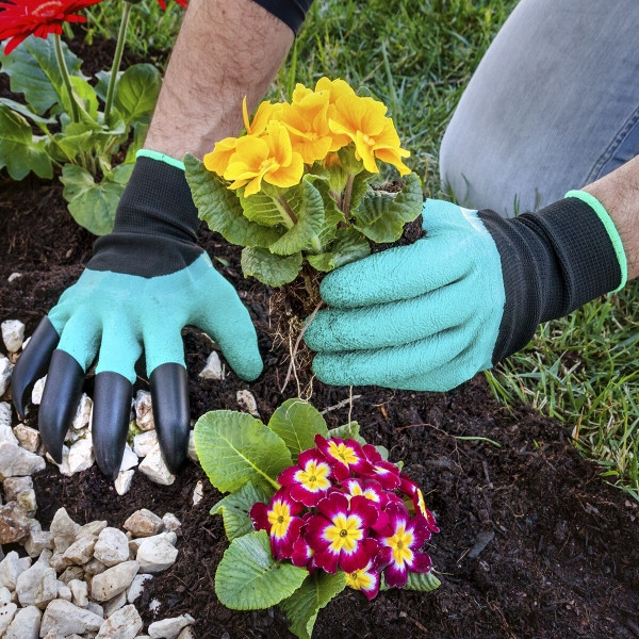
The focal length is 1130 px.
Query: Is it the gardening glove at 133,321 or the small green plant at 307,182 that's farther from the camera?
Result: The gardening glove
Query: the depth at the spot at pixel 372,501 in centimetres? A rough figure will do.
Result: About 77 cm
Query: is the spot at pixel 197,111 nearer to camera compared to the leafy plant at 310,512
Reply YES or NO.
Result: NO
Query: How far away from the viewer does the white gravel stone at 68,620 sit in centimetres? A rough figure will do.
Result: About 80 cm
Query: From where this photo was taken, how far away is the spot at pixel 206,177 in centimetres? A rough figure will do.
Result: About 72 cm
